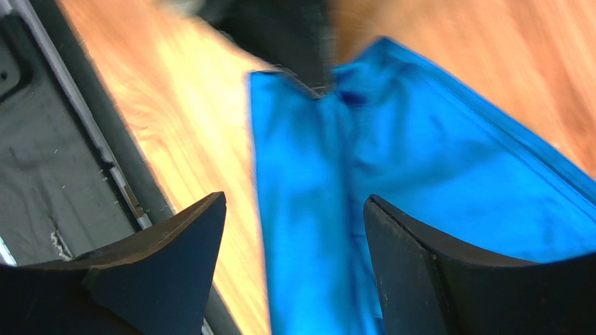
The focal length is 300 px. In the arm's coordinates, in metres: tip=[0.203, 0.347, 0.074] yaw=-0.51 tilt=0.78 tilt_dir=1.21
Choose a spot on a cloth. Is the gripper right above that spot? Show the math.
Cloth: at (402, 138)
Where the gripper would land: (305, 182)
Gap right in the picture ≈ 0.062 m
Gap up in the picture ≈ 0.029 m
Picture right, in the arm's axes = (cos(yaw), sin(yaw)) = (cos(-0.51), sin(-0.51)) = (0.873, -0.488)
Picture up, in the arm's axes = (-sin(yaw), cos(yaw)) = (0.488, 0.873)
Move = gap right · picture right + gap up · picture up = 0.062 · (0.873, -0.488) + 0.029 · (0.488, 0.873) = (0.068, -0.005) m
New position = tip + move = (0.203, 0.347) + (0.068, -0.005) = (0.271, 0.342) m
Length of the move = √(0.068² + (-0.005)²) = 0.068 m
Lined up (within 0.02 m)? 0.068 ≥ 0.02, so no
